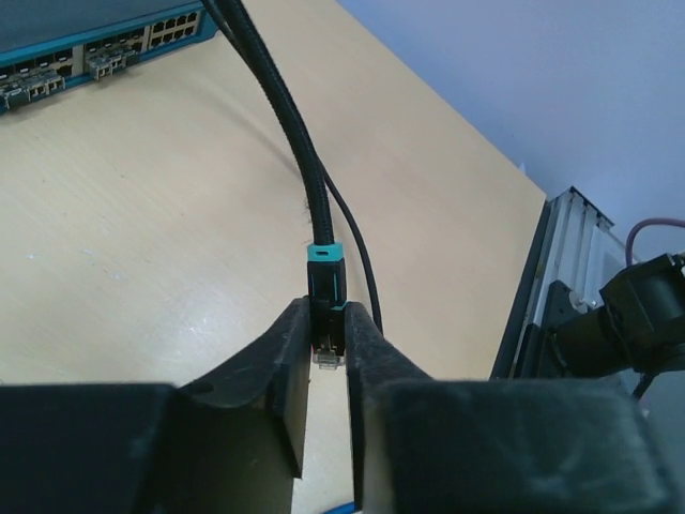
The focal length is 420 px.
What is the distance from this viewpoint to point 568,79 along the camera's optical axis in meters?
0.558

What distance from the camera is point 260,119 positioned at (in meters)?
0.398

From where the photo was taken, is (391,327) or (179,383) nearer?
(179,383)

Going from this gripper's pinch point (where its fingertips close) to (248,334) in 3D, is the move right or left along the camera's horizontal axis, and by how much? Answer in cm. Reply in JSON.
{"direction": "left", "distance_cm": 6.0}

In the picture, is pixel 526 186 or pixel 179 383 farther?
pixel 526 186

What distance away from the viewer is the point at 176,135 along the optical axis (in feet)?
1.113

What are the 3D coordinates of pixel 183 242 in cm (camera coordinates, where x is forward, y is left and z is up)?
(29.5, 11.5, 1.4)

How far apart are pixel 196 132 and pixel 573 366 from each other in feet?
1.363

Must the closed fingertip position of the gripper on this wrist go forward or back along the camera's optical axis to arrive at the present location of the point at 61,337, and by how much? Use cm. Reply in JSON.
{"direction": "forward", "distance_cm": 8.1}

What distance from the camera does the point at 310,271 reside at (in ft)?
0.463

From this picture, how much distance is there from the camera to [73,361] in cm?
22.8

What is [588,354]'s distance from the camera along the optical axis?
399 mm

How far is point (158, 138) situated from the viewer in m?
0.330

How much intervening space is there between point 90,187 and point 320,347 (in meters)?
0.228

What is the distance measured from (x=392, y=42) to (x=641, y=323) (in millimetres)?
505

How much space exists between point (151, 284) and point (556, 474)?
0.278 meters

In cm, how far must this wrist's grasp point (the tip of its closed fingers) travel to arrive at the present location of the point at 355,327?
3.8

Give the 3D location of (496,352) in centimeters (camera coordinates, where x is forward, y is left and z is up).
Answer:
(39.7, -14.3, -8.5)

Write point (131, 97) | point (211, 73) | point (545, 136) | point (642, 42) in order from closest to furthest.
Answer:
1. point (131, 97)
2. point (211, 73)
3. point (642, 42)
4. point (545, 136)

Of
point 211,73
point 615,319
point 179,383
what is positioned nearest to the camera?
point 179,383

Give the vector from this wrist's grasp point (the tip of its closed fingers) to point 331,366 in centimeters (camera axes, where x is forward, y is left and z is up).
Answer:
(0.2, -0.1, -2.1)

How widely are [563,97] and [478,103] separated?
114mm

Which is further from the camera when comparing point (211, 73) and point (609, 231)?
point (609, 231)

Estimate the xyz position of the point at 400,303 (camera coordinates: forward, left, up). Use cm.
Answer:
(36.9, -4.9, -3.6)

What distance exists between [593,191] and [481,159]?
0.652ft

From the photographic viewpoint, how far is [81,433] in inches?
1.23

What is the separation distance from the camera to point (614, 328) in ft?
1.222
